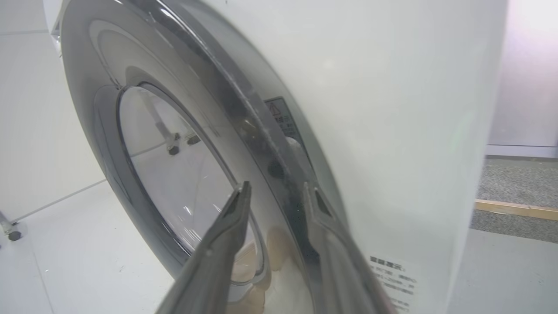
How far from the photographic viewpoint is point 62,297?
77.2 cm

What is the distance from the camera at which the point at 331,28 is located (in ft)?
0.30

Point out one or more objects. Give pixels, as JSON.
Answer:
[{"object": "big white front-loading washing machine", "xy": [392, 109]}]

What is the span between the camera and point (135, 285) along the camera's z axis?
2.486 feet

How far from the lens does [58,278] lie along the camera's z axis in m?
0.85
